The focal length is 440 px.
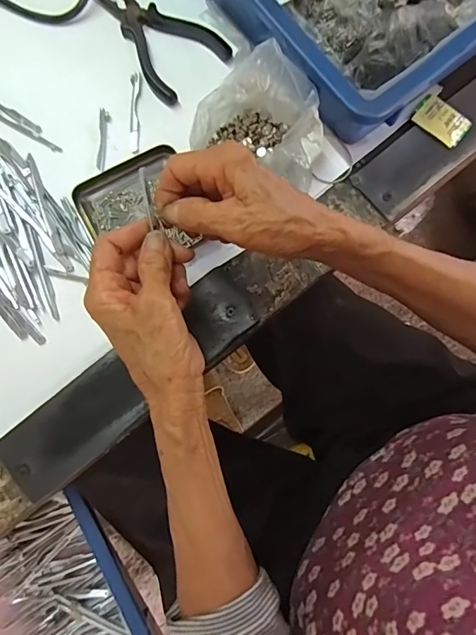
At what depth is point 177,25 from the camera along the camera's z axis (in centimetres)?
40.9

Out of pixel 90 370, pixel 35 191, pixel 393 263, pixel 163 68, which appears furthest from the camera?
pixel 163 68

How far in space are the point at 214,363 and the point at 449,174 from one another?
268 millimetres

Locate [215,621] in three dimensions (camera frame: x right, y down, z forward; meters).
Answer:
(-0.014, 0.178, 0.263)

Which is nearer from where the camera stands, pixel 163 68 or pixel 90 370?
pixel 90 370

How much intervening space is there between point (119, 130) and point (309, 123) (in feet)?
0.555

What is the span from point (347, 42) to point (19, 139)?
0.304 meters

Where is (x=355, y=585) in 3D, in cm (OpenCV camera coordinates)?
(7.2, 16.5, 27.9)

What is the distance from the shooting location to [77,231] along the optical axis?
0.359 metres

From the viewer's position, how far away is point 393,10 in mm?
335

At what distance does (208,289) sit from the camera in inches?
13.73

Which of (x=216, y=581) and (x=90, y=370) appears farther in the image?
(x=90, y=370)

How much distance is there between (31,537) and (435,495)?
399mm

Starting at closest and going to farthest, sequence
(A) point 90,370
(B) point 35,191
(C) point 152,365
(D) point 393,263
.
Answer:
(C) point 152,365 → (D) point 393,263 → (A) point 90,370 → (B) point 35,191

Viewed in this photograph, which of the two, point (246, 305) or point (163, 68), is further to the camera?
point (163, 68)

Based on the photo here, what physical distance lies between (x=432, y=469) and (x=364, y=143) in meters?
0.272

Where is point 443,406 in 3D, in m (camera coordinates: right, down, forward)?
(0.220, 0.095, 0.486)

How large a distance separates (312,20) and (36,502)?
17.88 inches

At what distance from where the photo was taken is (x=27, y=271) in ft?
1.145

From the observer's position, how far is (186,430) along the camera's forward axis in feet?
0.854

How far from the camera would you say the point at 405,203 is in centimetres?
37.5

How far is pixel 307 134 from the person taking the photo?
36.3 centimetres

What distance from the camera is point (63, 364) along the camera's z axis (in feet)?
1.108
